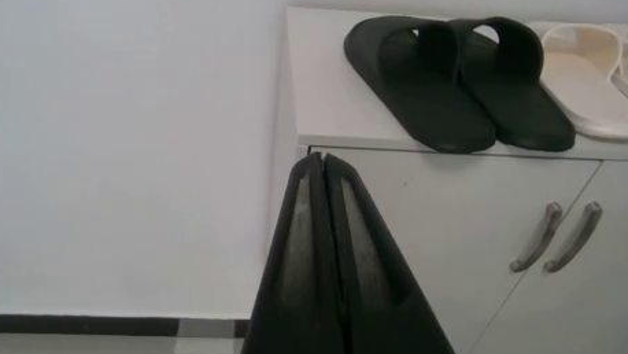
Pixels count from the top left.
Estimate the true distance between the spot at x=595, y=191 and the cabinet located at x=425, y=224. (Unit: centimeters) Use a full sentence. The 3D distance between the spot at x=595, y=191 and the cabinet located at x=425, y=224 comes to 16.7 cm.
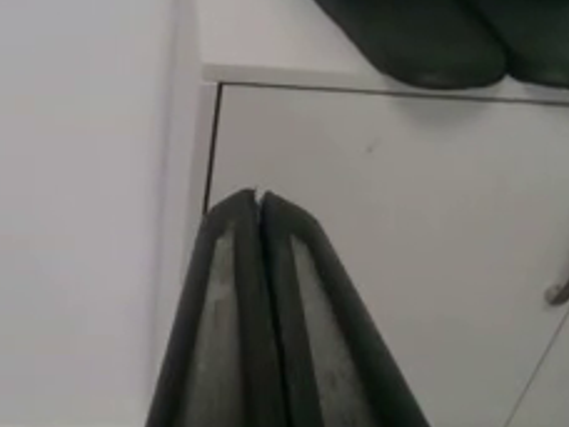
Estimate the true distance between the spot at x=373, y=211 and the spot at x=338, y=11. (Unit: centimeters) Use a full sentence. The 3D distance between the spot at x=373, y=211 and the spot at x=338, y=11 comes to 12.1 cm.
